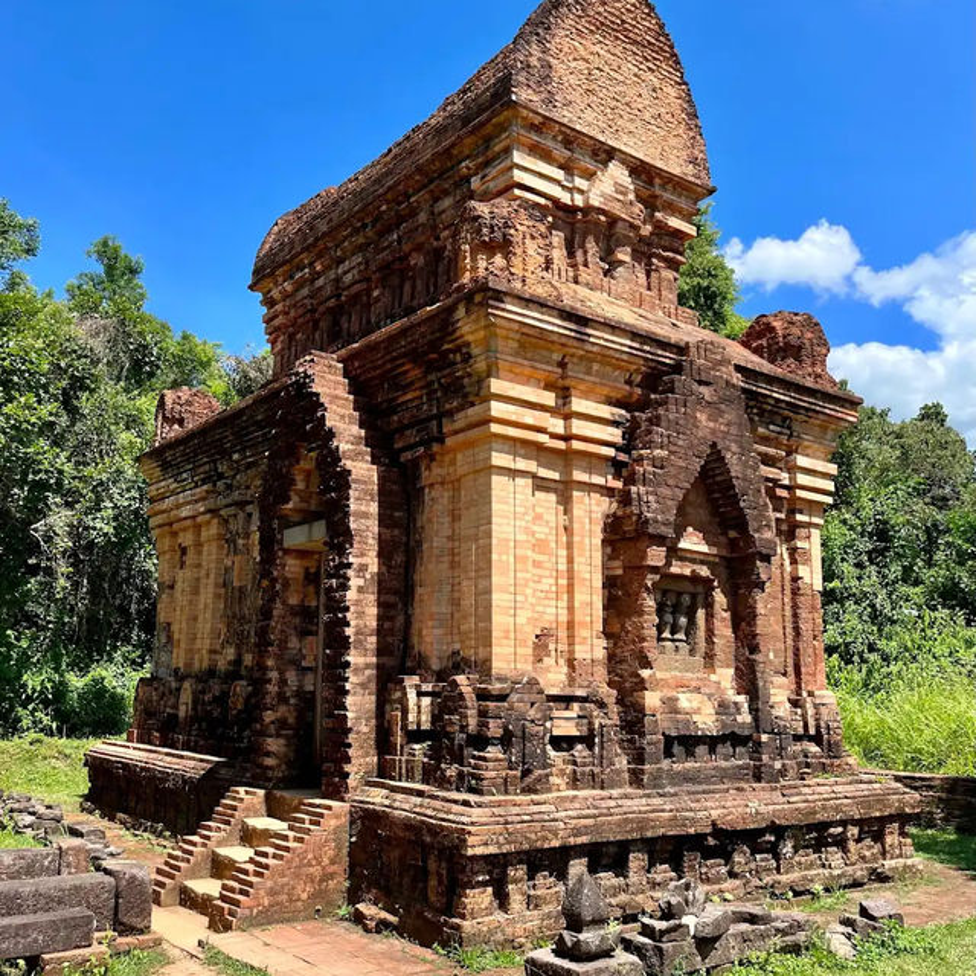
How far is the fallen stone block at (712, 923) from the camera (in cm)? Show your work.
Edge pixels: (693, 923), (732, 923)
Actual size ≈ 29.0 cm
Size in pixels = 732 − 693 = 39 px
Focal length ≈ 1020 px
Distance from the camera = focal length × actual size ÷ size in pixels = 1020 × 29.0 ÷ 39 = 758.5 cm
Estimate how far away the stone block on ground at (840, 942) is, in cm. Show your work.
Edge pixels: (837, 924), (837, 957)
Actual size ≈ 26.5 cm
Size in pixels = 957 − 924 = 33 px
Distance from the camera = focal length × actual size ÷ size in pixels = 1020 × 26.5 ÷ 33 = 819.1 cm
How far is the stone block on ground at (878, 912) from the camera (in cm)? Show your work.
Edge pixels: (858, 909), (902, 914)
Actual size ≈ 37.9 cm
Size in pixels = √((902 − 858)² + (914 − 909)²) = 44 px
Distance from the camera = focal length × actual size ÷ size in pixels = 1020 × 37.9 ÷ 44 = 878.6 cm
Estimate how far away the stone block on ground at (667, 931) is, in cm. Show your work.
Edge pixels: (639, 929), (690, 932)
Actual size ≈ 37.3 cm
Size in pixels = √((690 − 639)² + (932 − 929)²) = 51 px
Distance from the camera = focal length × actual size ÷ size in pixels = 1020 × 37.3 ÷ 51 = 746.0 cm
